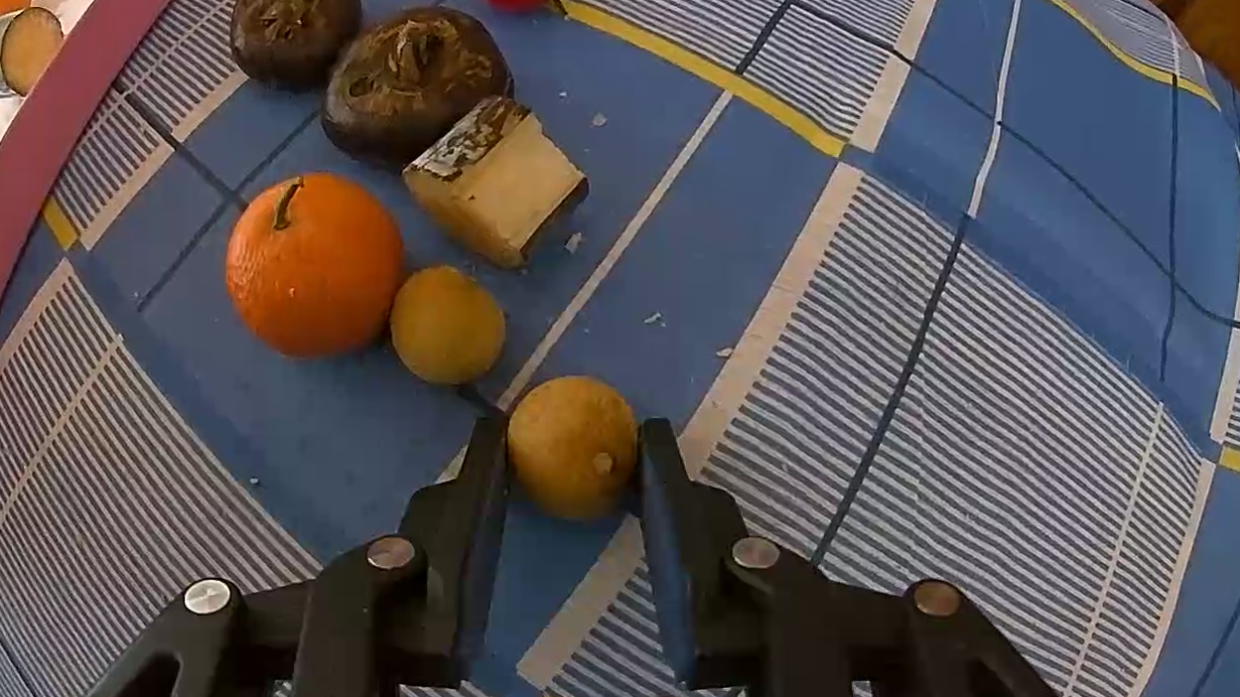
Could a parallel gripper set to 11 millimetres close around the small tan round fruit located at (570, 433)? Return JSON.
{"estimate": false}
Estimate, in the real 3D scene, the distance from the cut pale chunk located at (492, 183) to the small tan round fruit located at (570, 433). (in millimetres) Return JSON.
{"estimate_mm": 51}
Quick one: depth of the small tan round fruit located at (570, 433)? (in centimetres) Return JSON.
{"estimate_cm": 10.8}
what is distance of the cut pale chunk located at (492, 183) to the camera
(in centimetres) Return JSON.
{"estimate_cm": 12.0}
